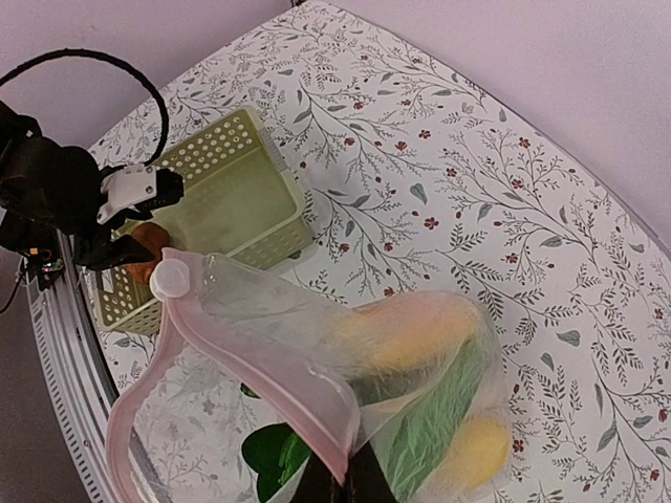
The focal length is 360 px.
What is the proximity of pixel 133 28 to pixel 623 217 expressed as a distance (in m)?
0.930

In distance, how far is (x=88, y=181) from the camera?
257mm

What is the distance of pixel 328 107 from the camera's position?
534 millimetres

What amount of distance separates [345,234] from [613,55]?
15.67 inches

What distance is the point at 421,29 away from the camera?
528 mm

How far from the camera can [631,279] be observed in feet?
1.125

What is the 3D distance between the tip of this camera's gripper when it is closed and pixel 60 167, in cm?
27.7

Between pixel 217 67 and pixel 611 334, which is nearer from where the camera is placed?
pixel 611 334

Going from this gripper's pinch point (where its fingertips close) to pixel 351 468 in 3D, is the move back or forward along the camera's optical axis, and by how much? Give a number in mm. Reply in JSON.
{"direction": "back", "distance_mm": 26}

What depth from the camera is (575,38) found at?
0.308 m

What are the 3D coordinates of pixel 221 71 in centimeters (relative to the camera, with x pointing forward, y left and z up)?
(63.8, 23.4, 36.0)

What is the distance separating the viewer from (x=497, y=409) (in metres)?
0.310

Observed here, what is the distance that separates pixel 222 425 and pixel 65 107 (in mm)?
717

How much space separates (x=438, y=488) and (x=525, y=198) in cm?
35.3

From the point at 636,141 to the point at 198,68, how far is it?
79.5 cm

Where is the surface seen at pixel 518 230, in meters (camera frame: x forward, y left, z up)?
(0.399, -0.222, 0.024)

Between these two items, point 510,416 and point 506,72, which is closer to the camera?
point 510,416

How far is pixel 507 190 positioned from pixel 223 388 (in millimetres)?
432

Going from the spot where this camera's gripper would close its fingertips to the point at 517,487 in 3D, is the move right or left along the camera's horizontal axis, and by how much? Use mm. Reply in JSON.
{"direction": "right", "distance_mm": 189}

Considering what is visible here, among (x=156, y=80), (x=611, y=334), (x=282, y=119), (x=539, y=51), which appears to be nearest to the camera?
(x=611, y=334)

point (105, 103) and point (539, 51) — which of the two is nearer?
point (539, 51)

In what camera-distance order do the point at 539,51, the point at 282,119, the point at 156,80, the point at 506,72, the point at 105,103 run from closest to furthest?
the point at 539,51 < the point at 506,72 < the point at 282,119 < the point at 105,103 < the point at 156,80

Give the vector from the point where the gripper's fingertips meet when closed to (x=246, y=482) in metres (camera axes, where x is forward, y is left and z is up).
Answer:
(0.245, 0.104, -0.213)

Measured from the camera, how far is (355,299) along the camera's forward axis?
405mm

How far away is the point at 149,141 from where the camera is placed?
59.4 centimetres

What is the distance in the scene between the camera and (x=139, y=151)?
0.589 metres

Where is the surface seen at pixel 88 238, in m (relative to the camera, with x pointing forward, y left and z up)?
(0.315, 0.262, 0.012)
